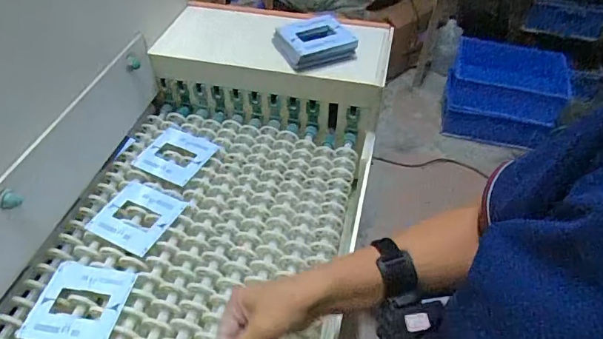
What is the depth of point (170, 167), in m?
0.707
